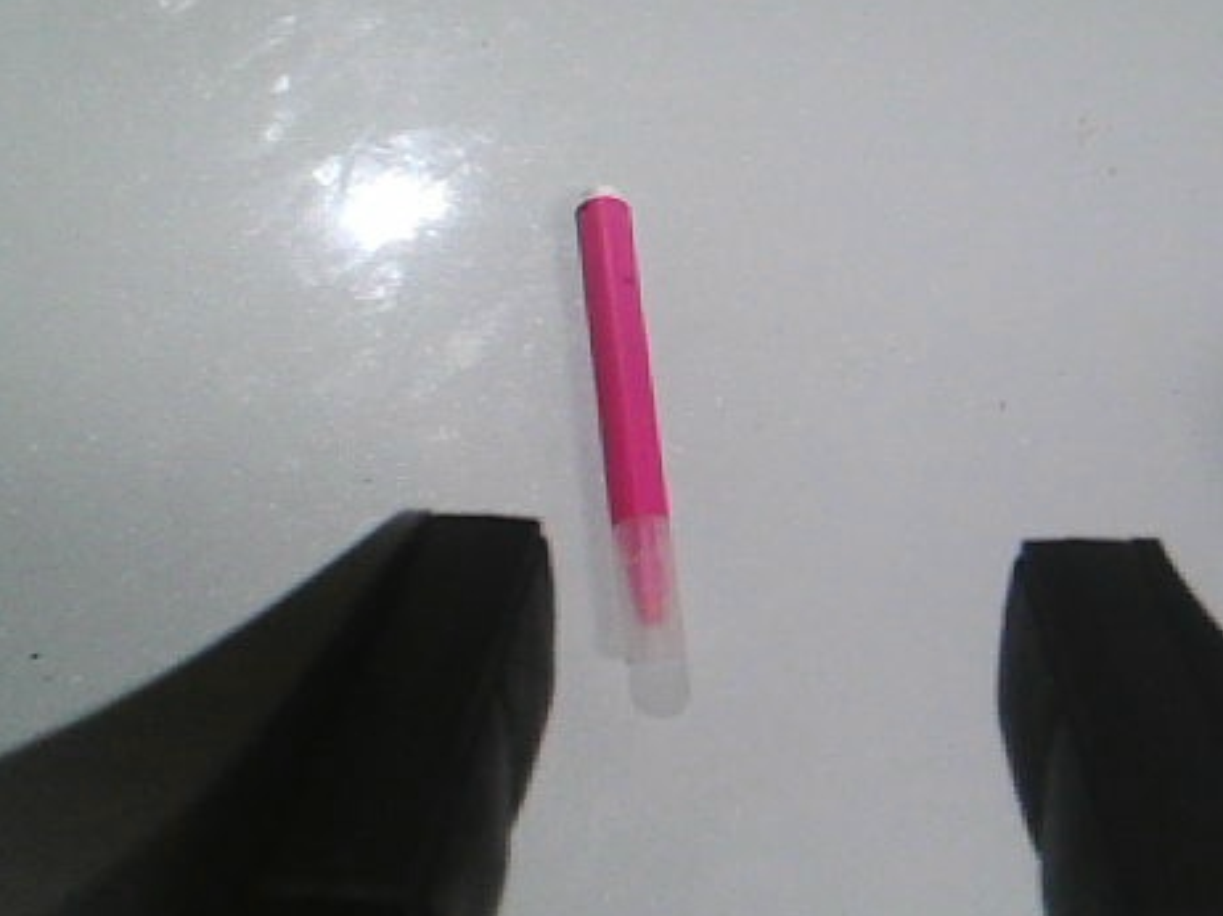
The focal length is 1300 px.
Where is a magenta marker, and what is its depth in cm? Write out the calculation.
Position in the image: (636, 493)
Edges: (598, 192), (665, 709)
Apparent span = √((665 − 598)² + (709 − 192)²) = 521 px
Actual span ≈ 14.0 cm
Distance from the camera = focal length × actual span / apparent span = 1300 × 14.0 / 521 = 34.9 cm
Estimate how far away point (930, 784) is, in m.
0.333
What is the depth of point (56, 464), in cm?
32.7
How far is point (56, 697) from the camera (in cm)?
30.7
